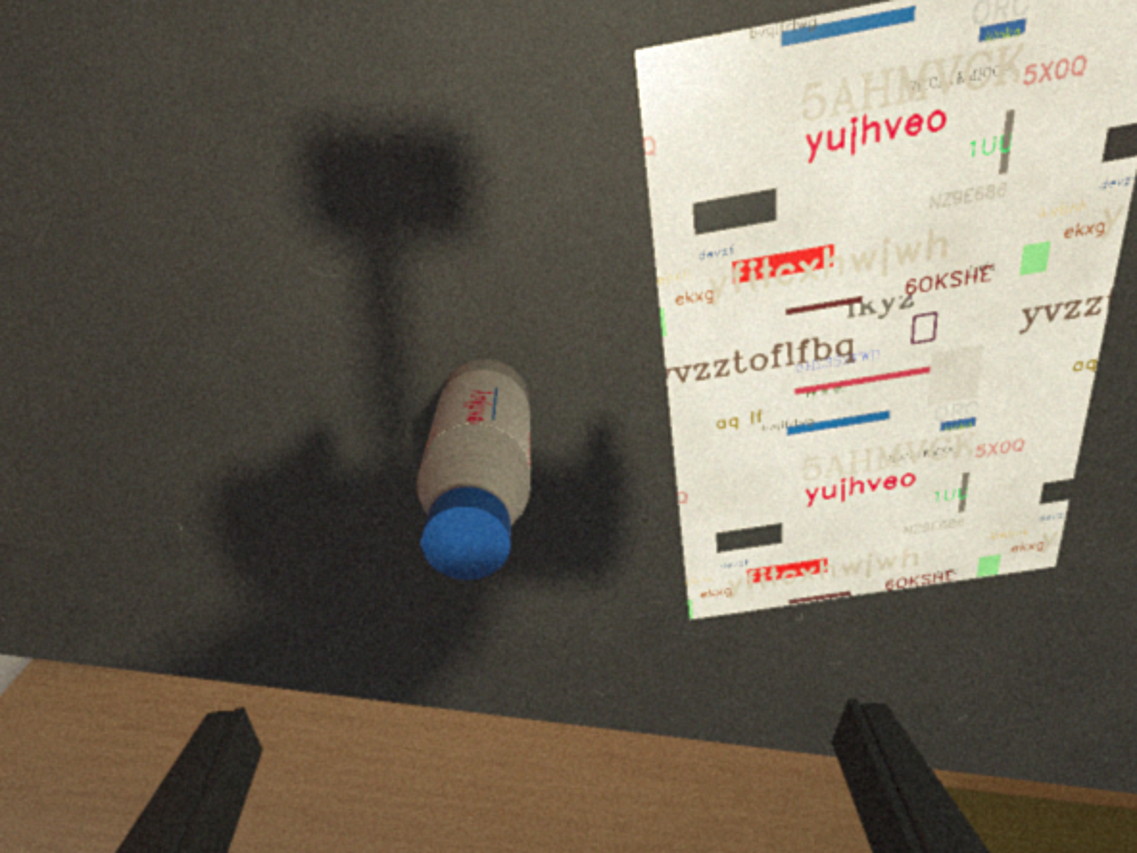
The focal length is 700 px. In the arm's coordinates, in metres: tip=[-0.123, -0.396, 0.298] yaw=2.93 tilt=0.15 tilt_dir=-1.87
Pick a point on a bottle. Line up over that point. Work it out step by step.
Bottle: at (475, 469)
Spot straight below the gripper: (535, 333)
Offset right in the picture ≈ -0.023 m
Offset up in the picture ≈ -0.017 m
Picture right, in the arm's axes = (cos(yaw), sin(yaw)) = (cos(2.93), sin(2.93)) = (-0.978, 0.210)
Picture up, in the arm's axes = (-sin(yaw), cos(yaw)) = (-0.210, -0.978)
Move = offset right × picture right + offset up × picture up = -0.023 × (-0.978, 0.210) + (-0.017) × (-0.210, -0.978) = (0.026, 0.012) m
New position = tip + move = (-0.123, -0.396) + (0.026, 0.012) = (-0.097, -0.384) m
Length of the move = √(0.026² + 0.012²) = 0.029 m
Lined up already (within 0.02 m)? 0.029 ≥ 0.02, so no
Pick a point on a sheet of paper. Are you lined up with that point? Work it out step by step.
Sheet of paper: at (890, 281)
Spot straight below the gripper: (535, 333)
Offset right in the picture ≈ 0.165 m
Offset up in the picture ≈ 0.021 m
Picture right, in the arm's axes = (cos(yaw), sin(yaw)) = (cos(2.93), sin(2.93)) = (-0.978, 0.210)
Picture up, in the arm's axes = (-sin(yaw), cos(yaw)) = (-0.210, -0.978)
Move = offset right × picture right + offset up × picture up = 0.165 × (-0.978, 0.210) + 0.021 × (-0.210, -0.978) = (-0.166, 0.014) m
New position = tip + move = (-0.123, -0.396) + (-0.166, 0.014) = (-0.289, -0.382) m
Length of the move = √((-0.166)² + 0.014²) = 0.167 m
Lined up (within 0.02 m)? 0.167 ≥ 0.02, so no
